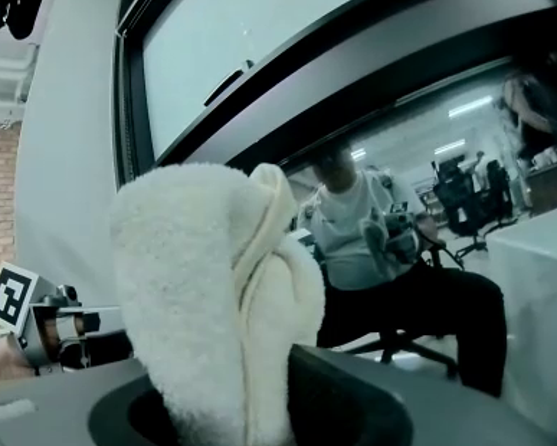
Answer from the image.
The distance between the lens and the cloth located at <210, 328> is 0.063 meters.
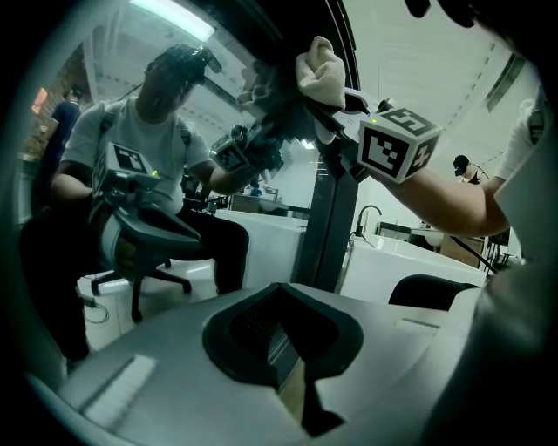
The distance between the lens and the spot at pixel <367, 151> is 0.126 meters.
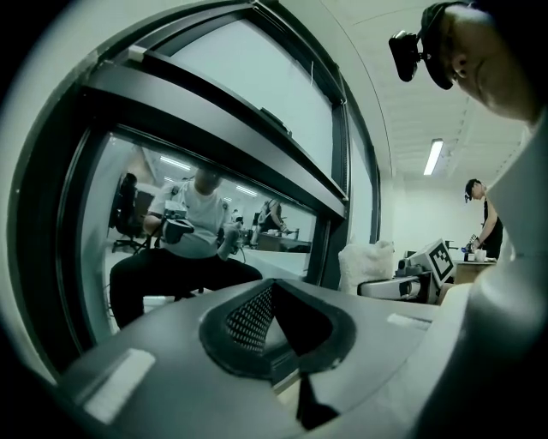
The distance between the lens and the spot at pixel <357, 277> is 0.178 meters.
